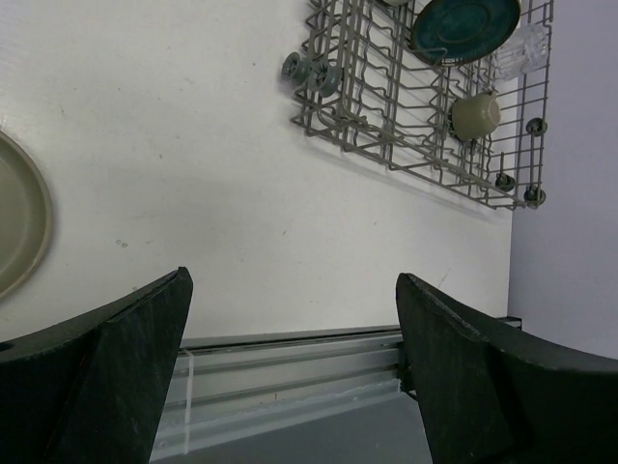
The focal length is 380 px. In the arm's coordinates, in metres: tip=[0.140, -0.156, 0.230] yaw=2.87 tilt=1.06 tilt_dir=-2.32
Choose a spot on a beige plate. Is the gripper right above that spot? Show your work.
Beige plate: pixel (14, 227)
Spot straight below the gripper: (135, 255)
Offset right in the image ≈ -0.084 m
Offset up in the image ≈ 0.021 m
Image right, in the arm's axes = (cos(yaw), sin(yaw)) = (cos(2.87), sin(2.87)) = (-0.963, 0.268)
Image up, in the arm's axes = (-sin(yaw), cos(yaw)) = (-0.268, -0.963)
Move = offset right × image right + offset up × image up = -0.084 × (-0.963, 0.268) + 0.021 × (-0.268, -0.963) = (0.075, -0.043) m
Target = tip + move = (0.140, -0.156) + (0.075, -0.043) = (0.215, -0.199) m
Distance to move = √(0.075² + (-0.043)²) = 0.086 m
Lined up (within 0.02 m)? 0.086 ≥ 0.02, so no
